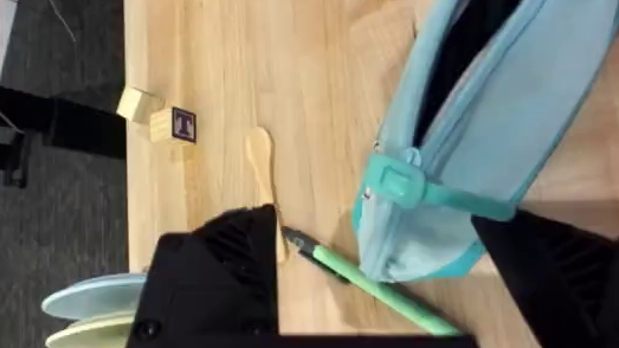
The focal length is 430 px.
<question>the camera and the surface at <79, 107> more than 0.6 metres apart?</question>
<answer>yes</answer>
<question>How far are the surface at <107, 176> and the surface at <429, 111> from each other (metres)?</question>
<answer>2.00 metres</answer>
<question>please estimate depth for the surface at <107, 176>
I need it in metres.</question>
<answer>1.93 metres</answer>
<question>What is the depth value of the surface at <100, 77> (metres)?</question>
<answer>2.07 metres</answer>
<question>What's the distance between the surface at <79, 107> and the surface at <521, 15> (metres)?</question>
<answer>1.35 metres</answer>
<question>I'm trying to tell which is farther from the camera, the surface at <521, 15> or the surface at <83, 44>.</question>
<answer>the surface at <83, 44></answer>
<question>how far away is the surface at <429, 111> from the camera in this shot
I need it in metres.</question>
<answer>0.19 metres</answer>
